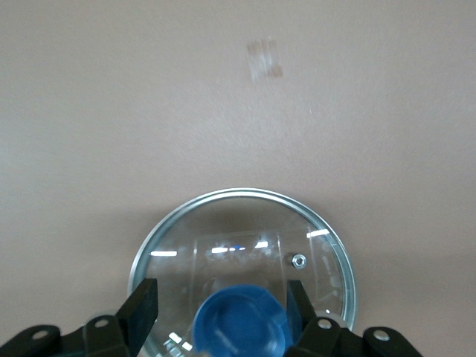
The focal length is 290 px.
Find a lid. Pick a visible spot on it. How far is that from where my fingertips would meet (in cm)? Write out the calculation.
Where the fingertips would meet: at (222, 290), depth: about 16.4 cm
Lid: at (230, 237), depth: about 21.8 cm
Ahead = object depth - fingertip depth = 21.8 - 16.4 = 5.4 cm
Right of the fingertips: about 0.3 cm
Down from the fingertips: about -2.0 cm
Straight-line distance = sqrt(ahead^2 + right^2 + down^2) = sqrt(5.4^2 + 0.3^2 + (-2.0)^2) = 5.8 cm
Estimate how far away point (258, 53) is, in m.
0.214
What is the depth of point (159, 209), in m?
0.218
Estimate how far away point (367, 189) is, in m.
0.218
